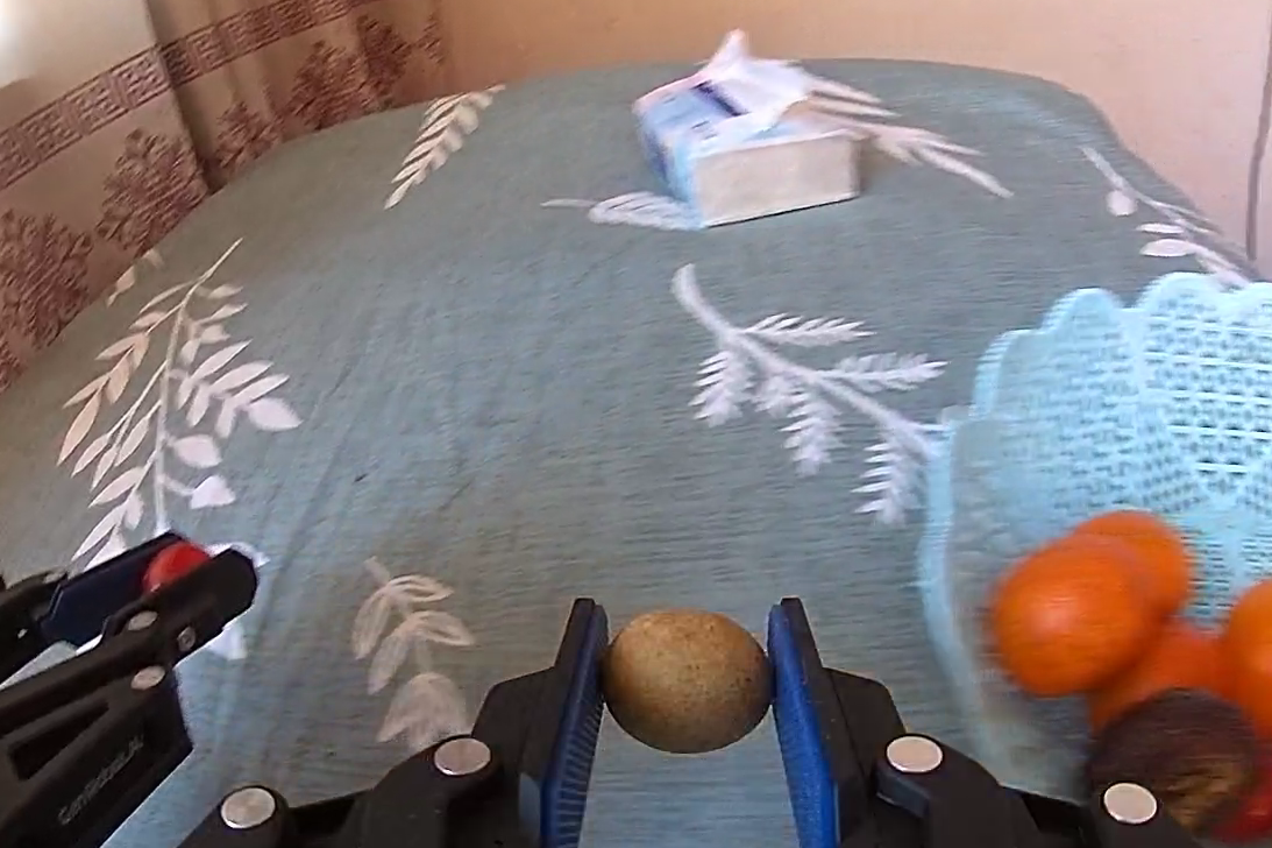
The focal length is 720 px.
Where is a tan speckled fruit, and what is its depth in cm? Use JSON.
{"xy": [686, 676], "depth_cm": 10.7}
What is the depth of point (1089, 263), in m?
0.304
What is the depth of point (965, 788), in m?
0.069
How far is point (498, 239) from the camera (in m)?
0.377
